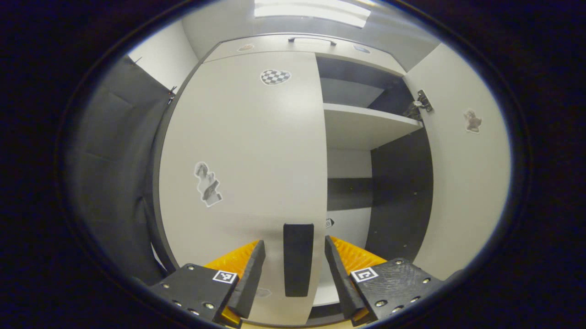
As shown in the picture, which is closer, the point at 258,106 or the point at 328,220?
the point at 258,106

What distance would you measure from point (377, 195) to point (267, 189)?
37.6 cm

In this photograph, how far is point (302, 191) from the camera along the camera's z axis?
17.6 centimetres

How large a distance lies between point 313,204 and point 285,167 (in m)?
0.064

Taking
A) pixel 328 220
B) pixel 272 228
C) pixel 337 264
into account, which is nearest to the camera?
pixel 337 264

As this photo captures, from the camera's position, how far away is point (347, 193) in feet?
1.366

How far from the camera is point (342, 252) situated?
9.9 centimetres

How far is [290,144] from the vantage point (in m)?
0.180

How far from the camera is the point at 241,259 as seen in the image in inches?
3.70

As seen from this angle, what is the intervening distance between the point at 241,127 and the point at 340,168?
325mm

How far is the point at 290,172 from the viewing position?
0.177m

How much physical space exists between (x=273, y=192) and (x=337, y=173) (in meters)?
0.288

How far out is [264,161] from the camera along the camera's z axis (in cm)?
17.9

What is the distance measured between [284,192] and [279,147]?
0.209 feet

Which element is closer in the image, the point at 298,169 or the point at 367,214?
the point at 298,169

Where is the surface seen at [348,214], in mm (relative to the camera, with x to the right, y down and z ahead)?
(177, 175, 412)

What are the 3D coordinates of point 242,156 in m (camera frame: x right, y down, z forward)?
(-0.064, -0.013, 0.181)

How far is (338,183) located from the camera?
41.7 centimetres

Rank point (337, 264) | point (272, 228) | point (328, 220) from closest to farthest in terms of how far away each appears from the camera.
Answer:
point (337, 264), point (272, 228), point (328, 220)

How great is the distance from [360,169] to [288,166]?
1.074 ft

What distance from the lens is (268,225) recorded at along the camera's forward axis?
17.4 centimetres

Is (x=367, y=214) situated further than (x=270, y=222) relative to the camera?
Yes

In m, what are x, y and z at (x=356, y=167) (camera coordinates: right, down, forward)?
(0.200, 0.008, 0.423)
